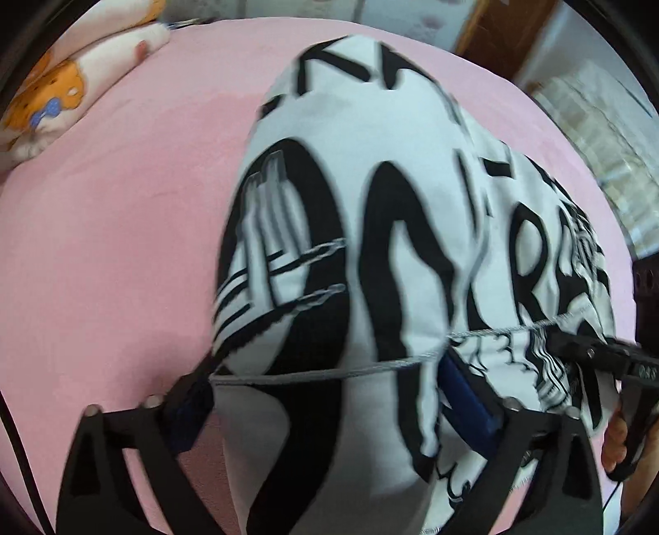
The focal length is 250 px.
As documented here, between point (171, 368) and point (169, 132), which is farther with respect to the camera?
point (169, 132)

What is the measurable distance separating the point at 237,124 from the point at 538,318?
0.333 meters

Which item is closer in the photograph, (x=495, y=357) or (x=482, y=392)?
(x=482, y=392)

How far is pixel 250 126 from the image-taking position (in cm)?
22.5

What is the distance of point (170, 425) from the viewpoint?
0.196ft

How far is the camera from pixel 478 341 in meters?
0.127

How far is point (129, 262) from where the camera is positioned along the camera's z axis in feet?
0.492

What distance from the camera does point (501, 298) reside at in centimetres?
13.7

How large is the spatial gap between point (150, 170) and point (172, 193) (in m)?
0.050

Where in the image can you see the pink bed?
[103,247]

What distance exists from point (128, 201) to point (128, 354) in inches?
5.37

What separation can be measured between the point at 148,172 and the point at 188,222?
0.090 meters

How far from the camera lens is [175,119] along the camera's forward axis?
22.0cm

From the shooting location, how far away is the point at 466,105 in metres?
0.361

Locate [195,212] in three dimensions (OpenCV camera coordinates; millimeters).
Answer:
(-104, -52, 175)

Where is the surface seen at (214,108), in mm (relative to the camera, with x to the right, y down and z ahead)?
(-138, -208, 234)

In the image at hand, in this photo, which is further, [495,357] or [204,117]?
[204,117]

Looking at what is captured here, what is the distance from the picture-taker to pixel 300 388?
0.070 m
